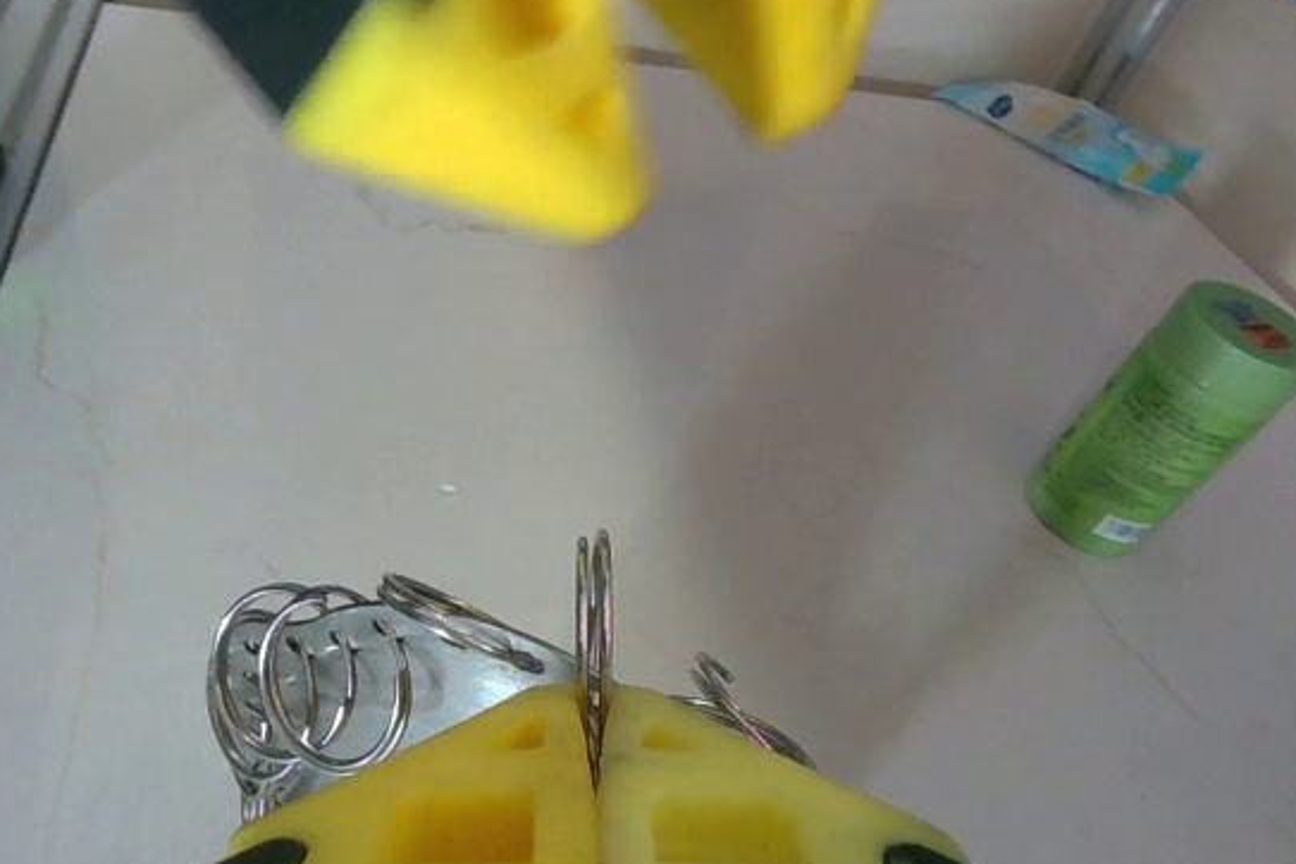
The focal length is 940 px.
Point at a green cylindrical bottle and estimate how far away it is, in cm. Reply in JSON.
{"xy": [1225, 356], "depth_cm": 31.3}
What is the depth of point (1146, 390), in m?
0.337
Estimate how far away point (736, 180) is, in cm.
53.6
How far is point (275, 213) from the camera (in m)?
0.424
